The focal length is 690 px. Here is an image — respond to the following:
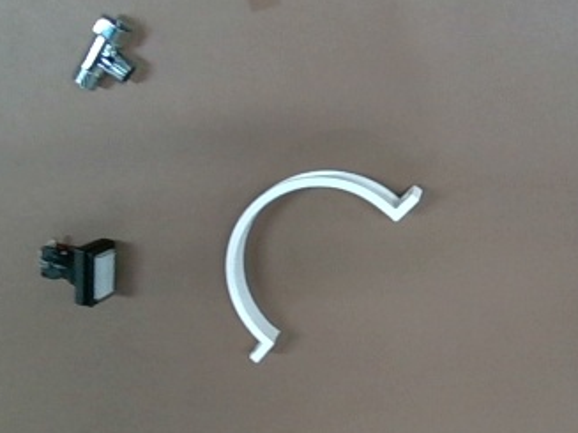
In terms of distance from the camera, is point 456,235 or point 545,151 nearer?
point 545,151

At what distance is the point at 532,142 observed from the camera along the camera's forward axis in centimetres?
50.0

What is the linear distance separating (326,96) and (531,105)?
0.505ft

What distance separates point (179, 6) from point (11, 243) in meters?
0.254

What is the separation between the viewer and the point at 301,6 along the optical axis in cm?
51.0

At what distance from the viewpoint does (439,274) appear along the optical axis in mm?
544

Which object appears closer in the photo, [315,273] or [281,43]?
[281,43]

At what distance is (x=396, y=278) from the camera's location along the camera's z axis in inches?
21.72

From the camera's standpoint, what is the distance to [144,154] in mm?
568

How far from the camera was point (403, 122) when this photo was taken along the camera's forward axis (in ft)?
1.696

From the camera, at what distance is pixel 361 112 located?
1.712ft

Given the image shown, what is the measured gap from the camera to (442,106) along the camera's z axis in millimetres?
508

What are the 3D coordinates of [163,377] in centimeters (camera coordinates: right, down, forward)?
(-11.0, 14.3, 62.2)

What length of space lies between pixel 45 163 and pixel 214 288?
173 mm

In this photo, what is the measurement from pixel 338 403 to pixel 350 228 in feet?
0.524

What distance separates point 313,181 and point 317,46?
0.101 m

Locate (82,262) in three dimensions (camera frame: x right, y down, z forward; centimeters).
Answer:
(-16.5, 3.7, 57.3)

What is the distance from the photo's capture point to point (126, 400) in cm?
63.7

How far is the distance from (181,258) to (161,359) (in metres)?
0.098

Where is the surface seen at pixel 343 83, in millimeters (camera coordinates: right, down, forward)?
(42, -100, 519)

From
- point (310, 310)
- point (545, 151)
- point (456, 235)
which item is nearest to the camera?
point (545, 151)

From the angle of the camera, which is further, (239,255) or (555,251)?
(239,255)

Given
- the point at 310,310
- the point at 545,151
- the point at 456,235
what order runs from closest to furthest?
the point at 545,151 → the point at 456,235 → the point at 310,310
